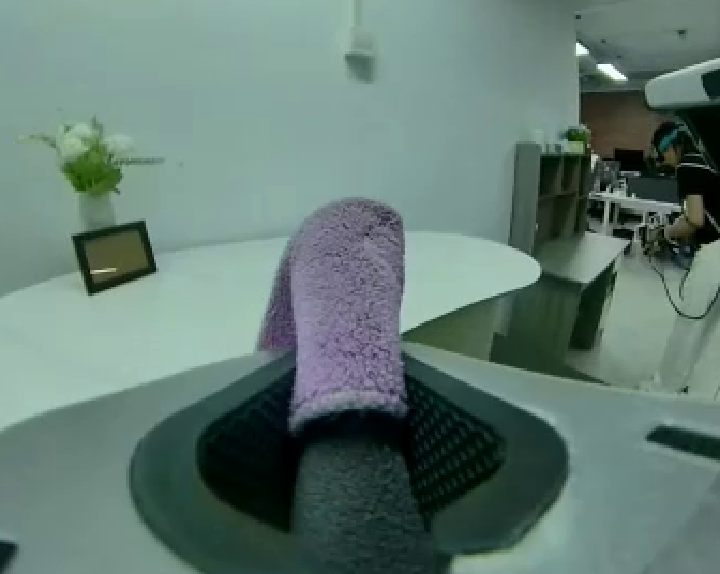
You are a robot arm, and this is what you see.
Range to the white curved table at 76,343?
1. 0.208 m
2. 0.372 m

2.

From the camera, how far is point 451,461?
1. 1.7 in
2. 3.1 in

2.

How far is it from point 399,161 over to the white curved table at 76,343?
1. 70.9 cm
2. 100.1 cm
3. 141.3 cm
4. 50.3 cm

2.

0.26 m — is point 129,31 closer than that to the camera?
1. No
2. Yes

1.

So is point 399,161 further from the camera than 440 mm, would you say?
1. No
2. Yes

2.

